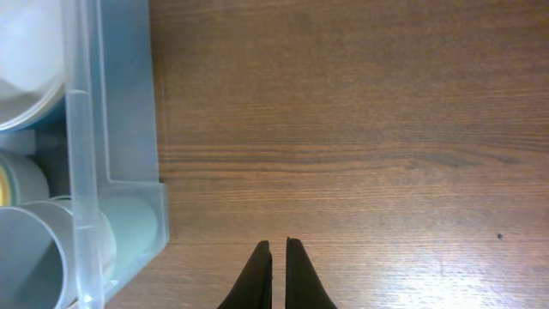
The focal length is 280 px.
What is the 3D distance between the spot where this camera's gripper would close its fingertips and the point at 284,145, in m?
0.197

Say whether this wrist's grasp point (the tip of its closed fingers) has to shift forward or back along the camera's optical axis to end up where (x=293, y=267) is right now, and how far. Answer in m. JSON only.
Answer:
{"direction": "back", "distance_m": 0.020}

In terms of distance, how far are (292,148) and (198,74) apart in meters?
0.129

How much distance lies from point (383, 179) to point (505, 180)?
116 millimetres

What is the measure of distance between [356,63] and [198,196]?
21.3 centimetres

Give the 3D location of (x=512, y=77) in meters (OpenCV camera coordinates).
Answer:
(0.237, -0.075, 0.271)

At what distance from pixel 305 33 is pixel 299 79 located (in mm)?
49

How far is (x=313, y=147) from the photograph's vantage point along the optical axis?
11.20 inches

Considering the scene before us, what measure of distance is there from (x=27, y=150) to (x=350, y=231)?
36.3 cm

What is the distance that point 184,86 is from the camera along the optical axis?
299 mm

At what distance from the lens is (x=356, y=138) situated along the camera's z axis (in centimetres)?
28.1

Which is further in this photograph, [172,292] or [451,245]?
[172,292]

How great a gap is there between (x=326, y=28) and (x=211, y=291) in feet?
0.978

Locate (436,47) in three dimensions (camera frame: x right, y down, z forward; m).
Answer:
(0.166, -0.107, 0.279)

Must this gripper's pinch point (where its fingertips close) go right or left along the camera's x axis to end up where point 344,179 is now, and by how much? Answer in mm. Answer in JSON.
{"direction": "right", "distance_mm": 73}

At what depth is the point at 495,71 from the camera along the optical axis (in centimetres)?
27.3

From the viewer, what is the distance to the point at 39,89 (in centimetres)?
29.0

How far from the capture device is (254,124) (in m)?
0.290

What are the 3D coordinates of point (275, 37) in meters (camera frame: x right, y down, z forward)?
(0.004, -0.123, 0.293)

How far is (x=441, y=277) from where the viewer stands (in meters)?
0.270

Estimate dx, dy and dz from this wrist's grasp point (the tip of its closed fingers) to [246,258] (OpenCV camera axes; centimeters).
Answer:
(-2.6, 7.3, 19.1)

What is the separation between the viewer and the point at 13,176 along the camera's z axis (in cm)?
26.0

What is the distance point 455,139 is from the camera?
27.3 cm
